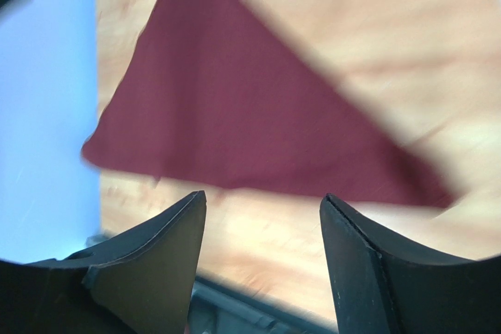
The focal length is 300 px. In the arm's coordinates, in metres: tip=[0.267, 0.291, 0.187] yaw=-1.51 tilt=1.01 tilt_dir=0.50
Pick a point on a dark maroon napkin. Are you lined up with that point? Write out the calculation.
Dark maroon napkin: pixel (223, 117)
Where the gripper would land if lowered straight down: (363, 181)
Gap right in the image ≈ -0.179 m
Gap up in the image ≈ 0.080 m
Image right, in the arm's axes = (cos(yaw), sin(yaw)) = (cos(-1.51), sin(-1.51)) = (0.061, -0.998)
Image up, in the arm's axes = (-sin(yaw), cos(yaw)) = (0.998, 0.061)
Move = gap right × image right + gap up × image up = -0.179 × (0.061, -0.998) + 0.080 × (0.998, 0.061) = (0.069, 0.184) m
New position = tip + move = (0.267, 0.291) + (0.069, 0.184) = (0.336, 0.475) m
Length of the move = √(0.069² + 0.184²) = 0.197 m
Lined up (within 0.02 m)? 0.197 ≥ 0.02, so no
